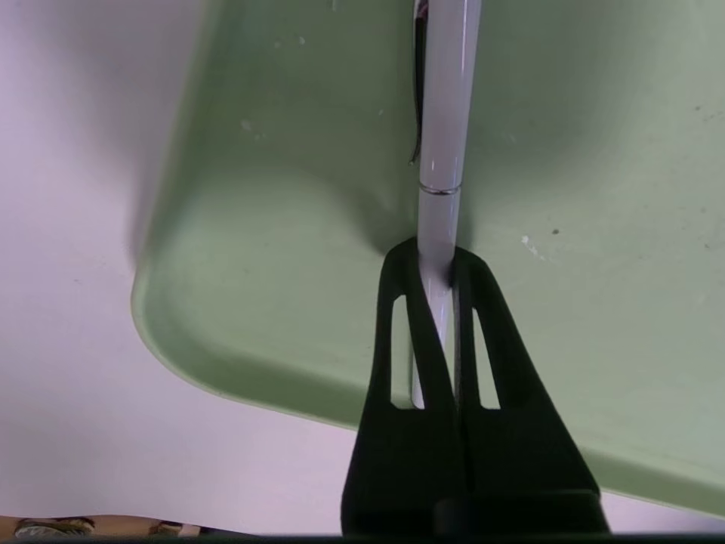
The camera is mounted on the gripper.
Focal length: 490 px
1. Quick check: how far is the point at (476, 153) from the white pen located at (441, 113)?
They're about 13 mm apart.
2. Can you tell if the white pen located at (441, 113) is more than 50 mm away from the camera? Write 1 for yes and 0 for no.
1
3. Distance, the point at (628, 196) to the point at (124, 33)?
Around 104 mm.
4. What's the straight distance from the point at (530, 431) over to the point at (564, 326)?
I get 53 mm.
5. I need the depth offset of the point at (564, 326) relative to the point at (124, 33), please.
by 44 mm
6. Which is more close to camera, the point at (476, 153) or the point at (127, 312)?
Should be the point at (476, 153).
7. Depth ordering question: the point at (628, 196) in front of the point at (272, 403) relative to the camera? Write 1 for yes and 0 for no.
1
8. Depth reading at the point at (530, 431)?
That's 87 mm.
